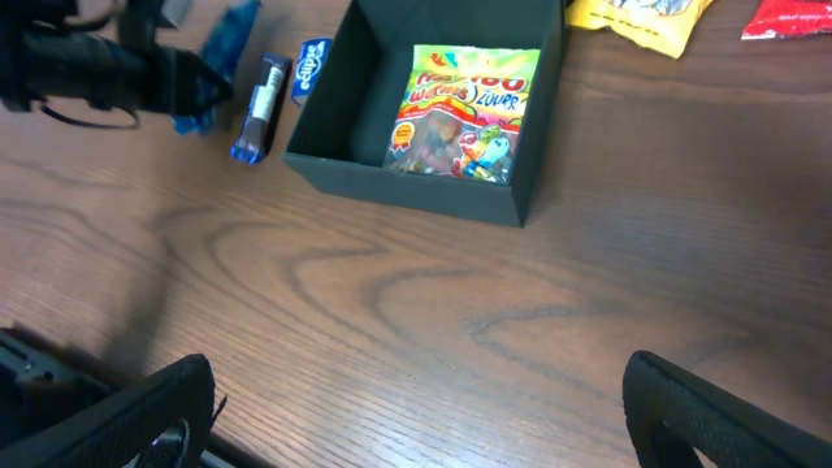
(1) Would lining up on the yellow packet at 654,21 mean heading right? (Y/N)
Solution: Y.
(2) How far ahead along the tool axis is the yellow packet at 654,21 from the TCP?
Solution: 32.4 cm.
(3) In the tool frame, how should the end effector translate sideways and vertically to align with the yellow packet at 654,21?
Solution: Right 20.2 cm, then up 8.6 cm.
